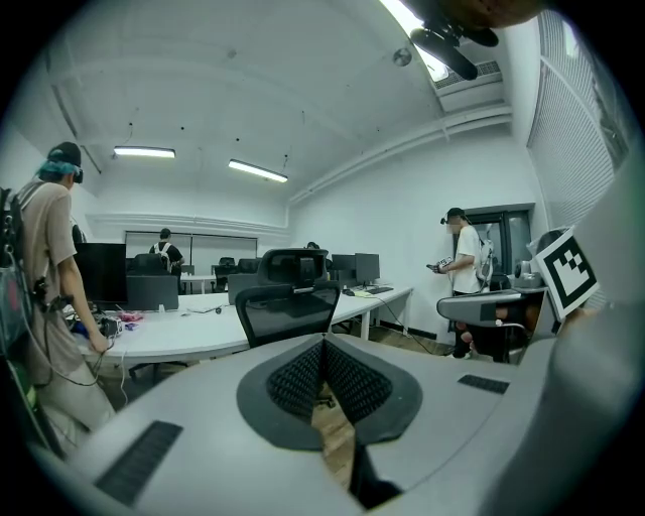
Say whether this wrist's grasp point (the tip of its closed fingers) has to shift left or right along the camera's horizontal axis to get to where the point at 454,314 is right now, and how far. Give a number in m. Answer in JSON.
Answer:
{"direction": "right", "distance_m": 0.141}

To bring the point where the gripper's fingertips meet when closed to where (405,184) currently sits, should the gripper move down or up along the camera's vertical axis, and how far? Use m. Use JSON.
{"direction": "up", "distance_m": 1.269}

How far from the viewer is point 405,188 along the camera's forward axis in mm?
2164

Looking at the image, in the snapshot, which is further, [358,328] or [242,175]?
[242,175]

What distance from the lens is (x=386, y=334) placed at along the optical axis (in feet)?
6.964

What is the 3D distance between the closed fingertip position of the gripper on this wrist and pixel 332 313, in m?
0.763

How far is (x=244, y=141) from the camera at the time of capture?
7.836 feet

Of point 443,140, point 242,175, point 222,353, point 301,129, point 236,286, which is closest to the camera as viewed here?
point 222,353

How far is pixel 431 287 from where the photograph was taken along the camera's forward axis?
6.208 feet

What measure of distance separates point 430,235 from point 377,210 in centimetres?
101.7

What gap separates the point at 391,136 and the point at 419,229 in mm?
1861

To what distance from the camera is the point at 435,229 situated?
1861 millimetres

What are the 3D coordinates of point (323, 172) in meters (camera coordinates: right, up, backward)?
(0.016, 2.259, -3.653)

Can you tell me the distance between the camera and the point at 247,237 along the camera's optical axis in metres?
4.210

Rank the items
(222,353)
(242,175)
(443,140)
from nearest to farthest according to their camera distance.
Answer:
(222,353) < (443,140) < (242,175)

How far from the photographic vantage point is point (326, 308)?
2.557 ft

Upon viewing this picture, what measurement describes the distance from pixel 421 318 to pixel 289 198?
449.9 cm

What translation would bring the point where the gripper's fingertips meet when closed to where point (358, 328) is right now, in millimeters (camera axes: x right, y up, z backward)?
(604, -1121, -2328)

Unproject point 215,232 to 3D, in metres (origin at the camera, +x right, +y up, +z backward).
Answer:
(-2.795, 0.710, -3.471)

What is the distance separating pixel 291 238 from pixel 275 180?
1746 millimetres

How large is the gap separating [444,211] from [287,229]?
12.928 feet

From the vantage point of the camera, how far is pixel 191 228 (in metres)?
2.891

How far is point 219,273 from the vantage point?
116.00 inches

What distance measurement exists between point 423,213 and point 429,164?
0.796 meters

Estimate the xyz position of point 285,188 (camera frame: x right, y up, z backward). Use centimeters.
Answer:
(-112.0, 215.7, -434.4)

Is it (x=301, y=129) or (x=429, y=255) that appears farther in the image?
(x=301, y=129)
